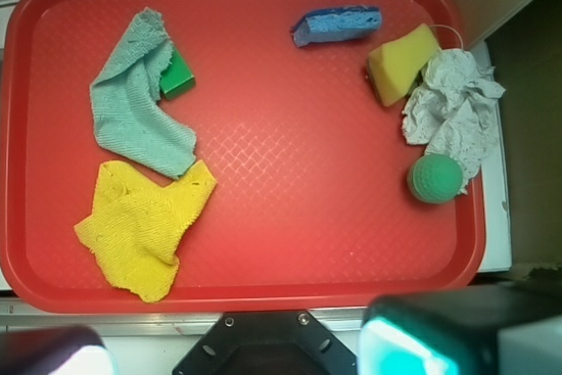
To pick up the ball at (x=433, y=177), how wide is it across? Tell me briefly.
The ball at (x=433, y=177) measures 4.2 cm across.
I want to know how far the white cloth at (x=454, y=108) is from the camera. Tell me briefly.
From the viewpoint of this photo, the white cloth at (x=454, y=108) is 27.4 cm away.
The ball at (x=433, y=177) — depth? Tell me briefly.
The range from the camera to the ball at (x=433, y=177) is 26.3 cm.
